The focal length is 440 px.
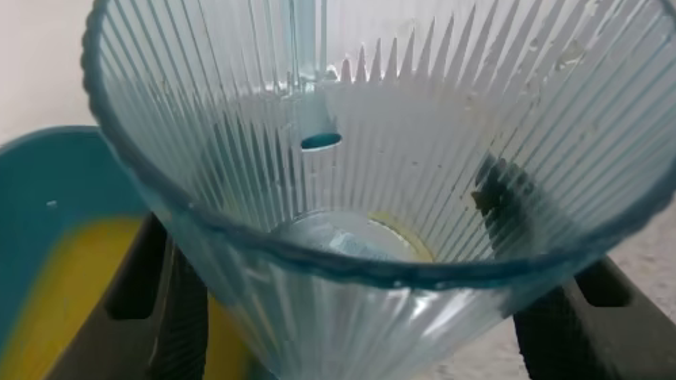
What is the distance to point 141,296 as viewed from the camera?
8.0 cm

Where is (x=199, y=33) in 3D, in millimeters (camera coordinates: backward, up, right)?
(-99, 36, -32)

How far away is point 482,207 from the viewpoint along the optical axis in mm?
124

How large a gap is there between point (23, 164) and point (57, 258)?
0.242ft

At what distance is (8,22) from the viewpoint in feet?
0.939

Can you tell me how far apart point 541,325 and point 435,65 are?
7.2 cm

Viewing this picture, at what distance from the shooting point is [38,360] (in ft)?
0.884

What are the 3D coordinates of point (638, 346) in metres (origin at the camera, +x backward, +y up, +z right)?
(-0.073, -0.025, 0.049)

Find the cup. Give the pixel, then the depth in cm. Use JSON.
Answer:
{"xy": [392, 183], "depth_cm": 15.1}

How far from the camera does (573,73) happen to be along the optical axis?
0.096 meters

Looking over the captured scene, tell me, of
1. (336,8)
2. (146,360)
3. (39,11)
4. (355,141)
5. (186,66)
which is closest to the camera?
(146,360)

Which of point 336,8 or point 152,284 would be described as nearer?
point 152,284

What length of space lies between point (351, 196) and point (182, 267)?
0.278 ft

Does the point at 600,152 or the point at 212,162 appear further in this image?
the point at 212,162

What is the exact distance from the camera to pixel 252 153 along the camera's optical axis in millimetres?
132

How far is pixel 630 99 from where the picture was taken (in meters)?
0.083

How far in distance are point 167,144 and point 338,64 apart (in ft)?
0.195

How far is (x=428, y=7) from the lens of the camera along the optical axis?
0.377ft
